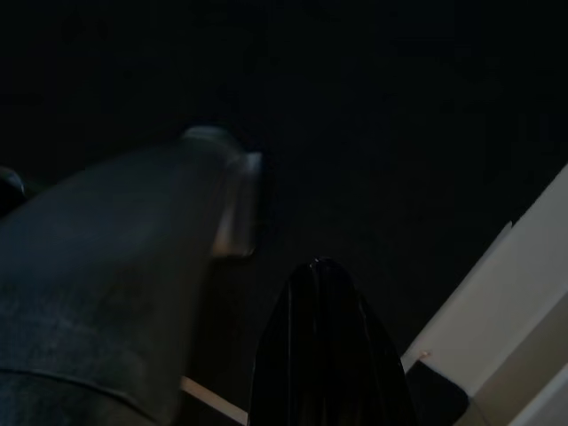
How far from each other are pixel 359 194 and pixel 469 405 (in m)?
0.37

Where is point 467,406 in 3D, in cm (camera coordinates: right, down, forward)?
(28.4, 31.0, 55.4)

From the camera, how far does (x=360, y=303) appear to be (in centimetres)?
8.3

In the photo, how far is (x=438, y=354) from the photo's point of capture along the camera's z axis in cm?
55.3

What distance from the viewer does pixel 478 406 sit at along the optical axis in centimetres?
53.9

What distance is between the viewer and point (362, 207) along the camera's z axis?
20.90 inches

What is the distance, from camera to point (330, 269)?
9.4cm

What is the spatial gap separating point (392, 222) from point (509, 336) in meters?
0.25

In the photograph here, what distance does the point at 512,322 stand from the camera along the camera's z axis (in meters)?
0.54

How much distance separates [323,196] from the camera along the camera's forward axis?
527mm

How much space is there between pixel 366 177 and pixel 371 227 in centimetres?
7.6

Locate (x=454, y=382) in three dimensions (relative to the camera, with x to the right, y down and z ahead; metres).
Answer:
(0.265, 0.272, 0.554)

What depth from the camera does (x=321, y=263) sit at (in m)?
0.10

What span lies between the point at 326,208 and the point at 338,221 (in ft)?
0.09

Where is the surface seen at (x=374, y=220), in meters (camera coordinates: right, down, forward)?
(0.134, 0.018, 0.533)

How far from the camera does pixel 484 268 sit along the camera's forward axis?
534mm
